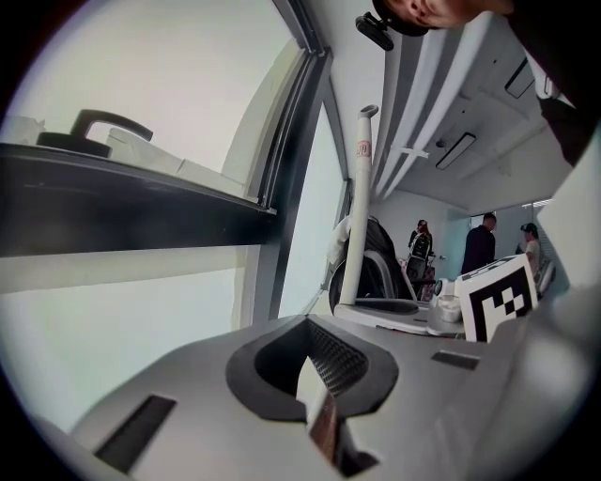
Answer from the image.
Am I right that the surface at column 208, row 162 is closer to the camera than the surface at column 361, row 144, or not? no
I want to know how far the surface at column 340, row 213 is from the camera. Round it. ~189 centimeters
is the surface at column 363, row 128 more distant from the lens than the surface at column 197, row 262 no
how far is it the surface at column 197, row 262 to the surface at column 340, row 213
Round it. ~185 centimeters
What is the Euclidean distance between the surface at column 361, row 144 and the surface at column 379, row 202? Round it. ~326 centimeters
